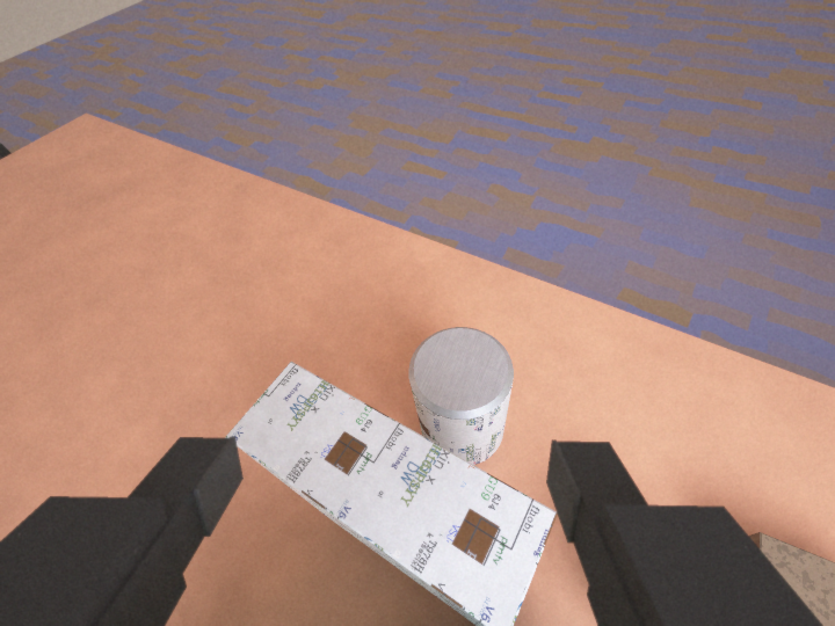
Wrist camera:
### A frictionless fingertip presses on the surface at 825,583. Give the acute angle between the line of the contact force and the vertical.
Roughly 0°.

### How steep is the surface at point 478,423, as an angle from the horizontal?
Roughly 90°.

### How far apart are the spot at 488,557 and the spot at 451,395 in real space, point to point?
Roughly 131 millimeters.

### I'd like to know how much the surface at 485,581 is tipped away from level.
Roughly 0°.

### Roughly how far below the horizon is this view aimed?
Roughly 53°.

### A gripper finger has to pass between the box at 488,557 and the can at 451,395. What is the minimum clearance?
Roughly 40 millimeters.

